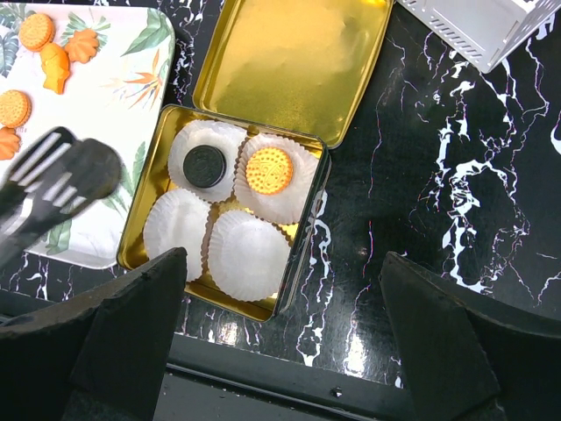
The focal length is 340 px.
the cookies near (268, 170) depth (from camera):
34.0 cm.
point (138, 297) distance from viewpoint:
10.2 cm.
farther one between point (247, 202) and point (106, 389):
Point (247, 202).
